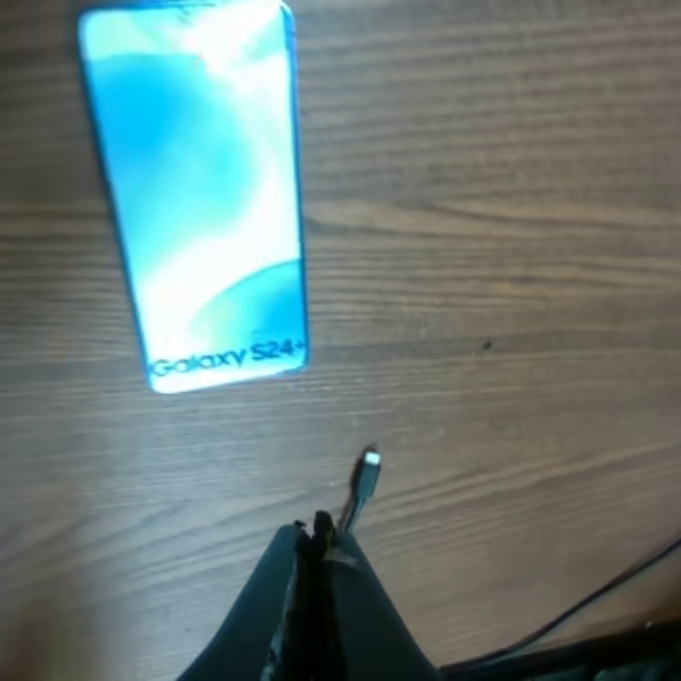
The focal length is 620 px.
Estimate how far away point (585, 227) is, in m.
0.310
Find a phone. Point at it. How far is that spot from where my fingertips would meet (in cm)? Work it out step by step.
Where the fingertips would meet: pixel (315, 559), depth: about 9.5 cm
Phone: pixel (195, 190), depth: about 24.1 cm
Ahead = object depth - fingertip depth = 24.1 - 9.5 = 14.6 cm
Right of the fingertips: about -4.8 cm
Down from the fingertips: about -9.3 cm
Distance = sqrt(ahead^2 + right^2 + down^2) = sqrt(14.6^2 + (-4.8)^2 + (-9.3)^2) = 18.0 cm
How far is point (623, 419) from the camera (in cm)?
38.6
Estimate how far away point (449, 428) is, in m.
0.350
